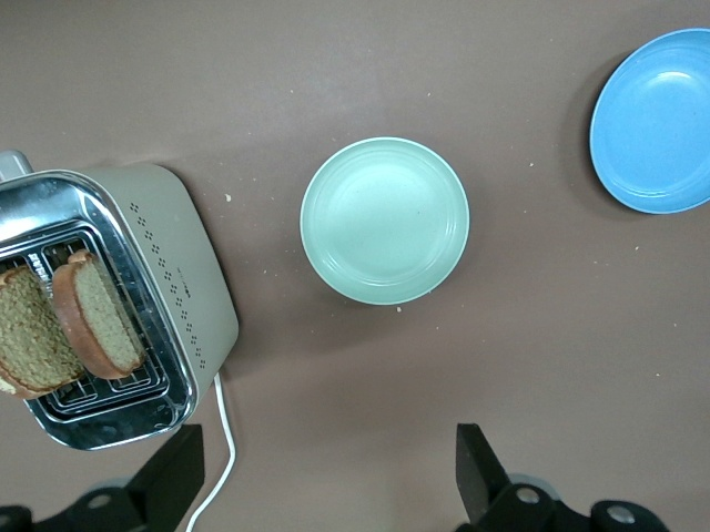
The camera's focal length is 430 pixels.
### Now find how far pixel [418, 401] is from pixel [625, 167].
[A] 56.0cm [B] 39.5cm
B

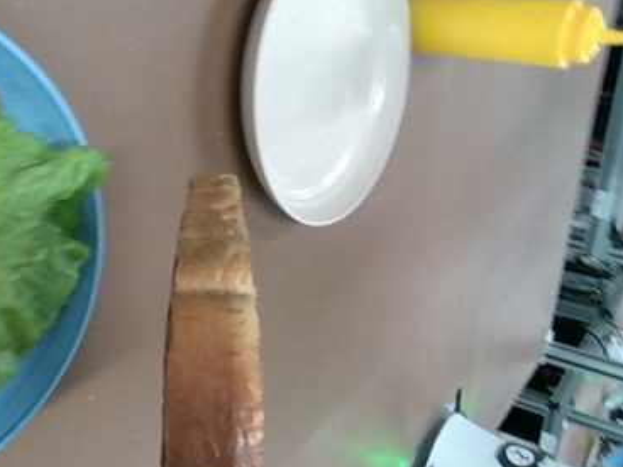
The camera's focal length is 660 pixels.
### Now find how far pixel [539, 356] is from pixel [549, 303].
[A] 14.6cm [B] 9.4cm [C] 6.1cm [D] 22.6cm
A

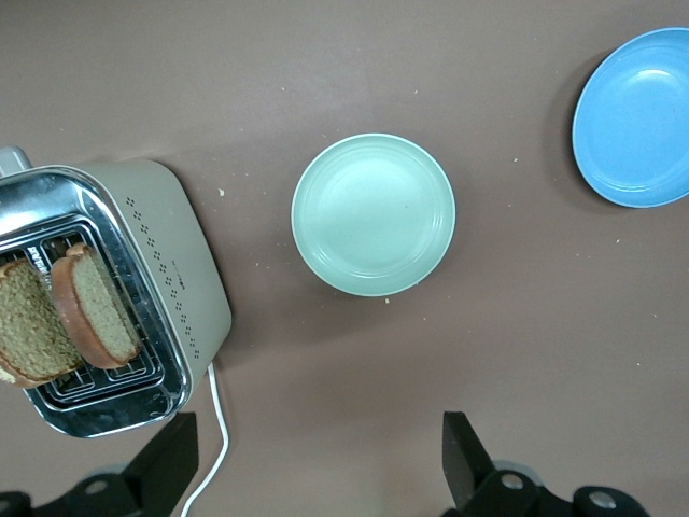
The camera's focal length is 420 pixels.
### Now find how far pixel [614, 472] is from pixel [523, 206].
[A] 151.7cm [B] 101.8cm [C] 68.4cm [D] 45.9cm
D

